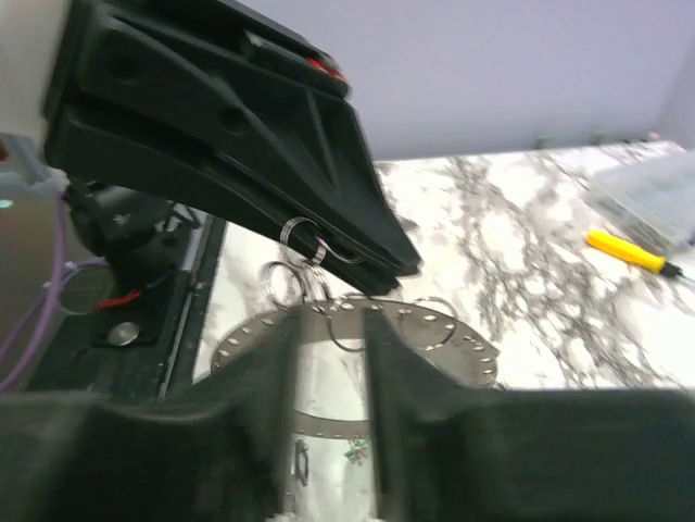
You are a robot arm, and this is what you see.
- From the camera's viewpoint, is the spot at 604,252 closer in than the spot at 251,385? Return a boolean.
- False
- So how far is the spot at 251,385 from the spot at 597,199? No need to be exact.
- Roughly 0.60 m in a straight line.
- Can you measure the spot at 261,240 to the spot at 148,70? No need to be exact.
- About 0.44 m apart.
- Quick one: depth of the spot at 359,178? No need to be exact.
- Its depth is about 0.17 m.
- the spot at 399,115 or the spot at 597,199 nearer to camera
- The spot at 597,199 is closer to the camera.
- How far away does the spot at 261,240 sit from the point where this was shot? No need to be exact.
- It's about 0.55 m away.
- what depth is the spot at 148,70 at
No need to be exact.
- Maybe 0.12 m.
